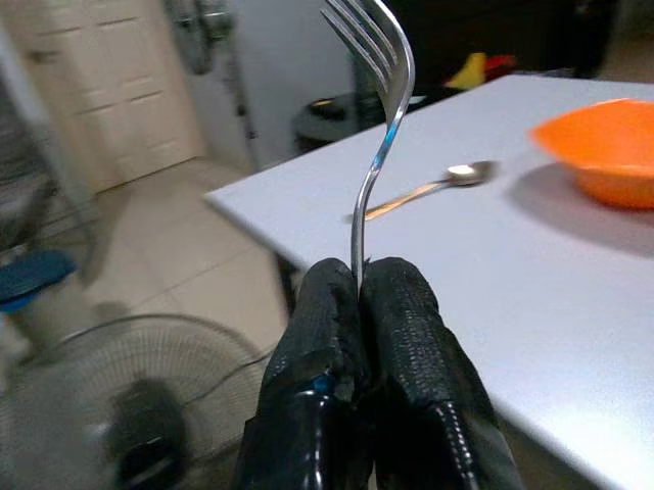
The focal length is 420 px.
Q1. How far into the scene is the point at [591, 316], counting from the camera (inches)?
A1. About 10.9 in from the camera.

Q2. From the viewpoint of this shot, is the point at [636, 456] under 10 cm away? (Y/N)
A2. N

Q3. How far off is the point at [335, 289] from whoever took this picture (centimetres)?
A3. Approximately 8.0 cm.

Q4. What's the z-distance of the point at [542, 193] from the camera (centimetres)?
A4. 41.8 cm, roughly.

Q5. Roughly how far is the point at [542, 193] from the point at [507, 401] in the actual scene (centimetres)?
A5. approx 25.7 cm

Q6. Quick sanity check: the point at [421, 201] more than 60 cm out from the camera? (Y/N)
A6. N

